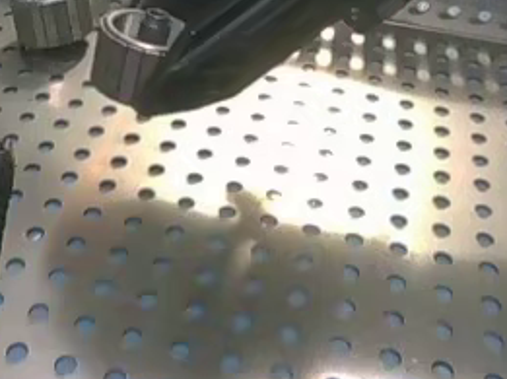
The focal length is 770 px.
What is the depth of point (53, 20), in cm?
32.3
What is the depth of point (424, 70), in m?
0.332
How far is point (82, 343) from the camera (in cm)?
21.7
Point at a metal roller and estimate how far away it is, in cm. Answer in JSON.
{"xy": [53, 10], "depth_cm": 32.1}
